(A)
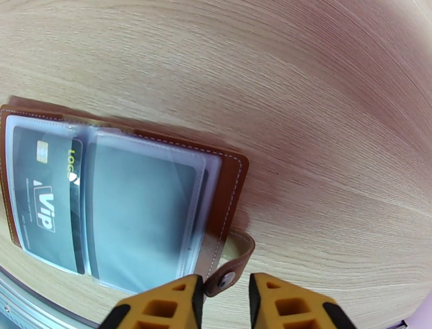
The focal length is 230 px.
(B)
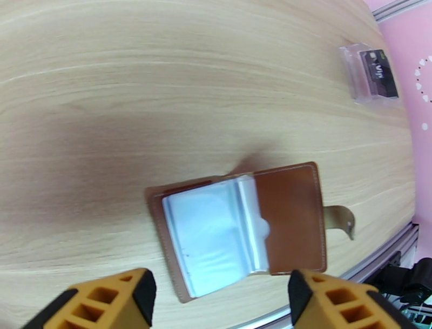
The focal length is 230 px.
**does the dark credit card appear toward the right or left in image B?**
right

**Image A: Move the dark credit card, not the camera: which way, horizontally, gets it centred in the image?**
right

